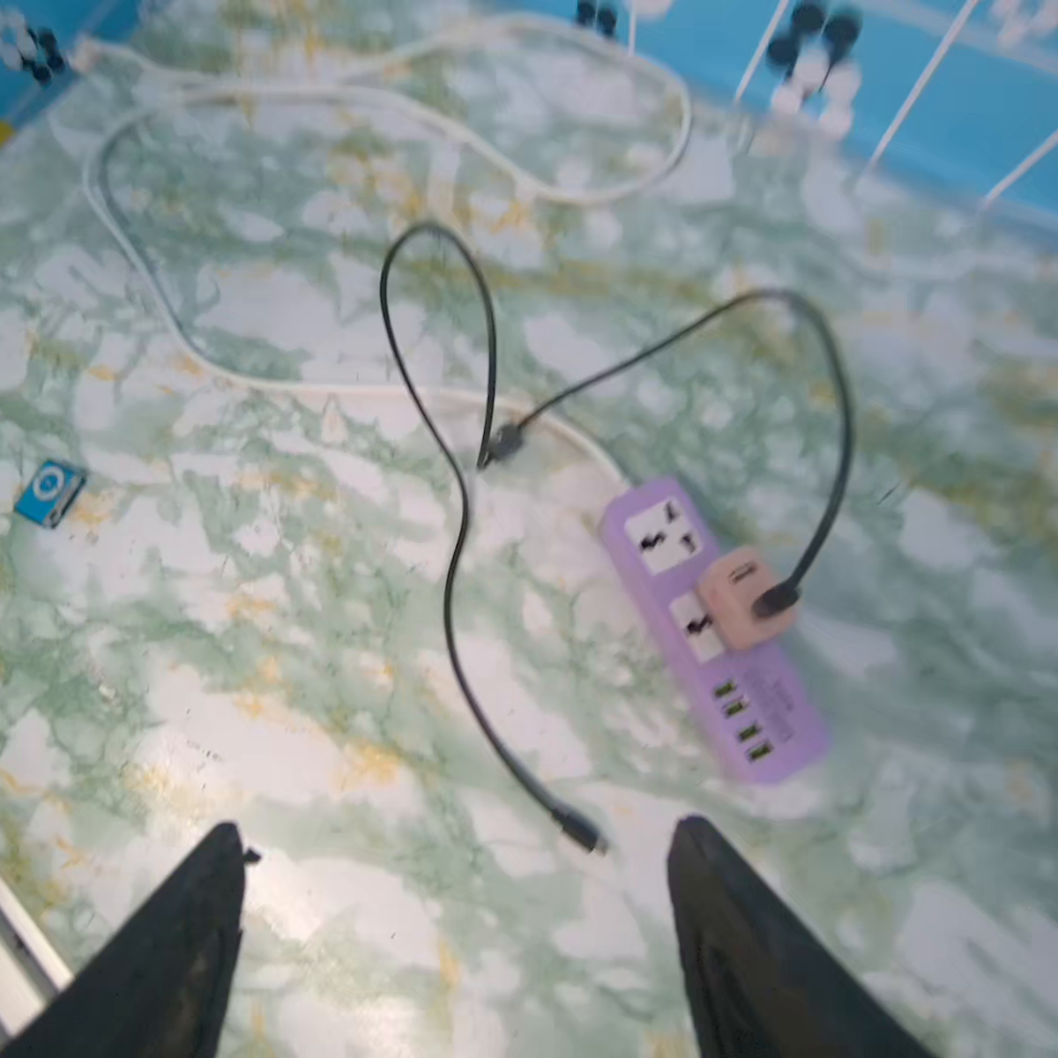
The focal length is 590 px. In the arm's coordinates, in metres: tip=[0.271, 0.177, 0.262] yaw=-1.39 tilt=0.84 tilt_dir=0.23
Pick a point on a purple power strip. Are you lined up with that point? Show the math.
Purple power strip: pixel (743, 689)
Going straight down, the gripper lands at: (473, 790)
Offset right in the picture ≈ 0.144 m
Offset up in the picture ≈ 0.048 m
Picture right, in the arm's axes = (cos(yaw), sin(yaw)) = (cos(-1.39), sin(-1.39)) = (0.180, -0.984)
Picture up, in the arm's axes = (-sin(yaw), cos(yaw)) = (0.984, 0.180)
Move = offset right × picture right + offset up × picture up = 0.144 × (0.180, -0.984) + 0.048 × (0.984, 0.180) = (0.073, -0.133) m
New position = tip + move = (0.271, 0.177) + (0.073, -0.133) = (0.344, 0.044) m
Distance to move = √(0.073² + (-0.133)²) = 0.152 m
Lined up (within 0.02 m)? 0.152 ≥ 0.02, so no
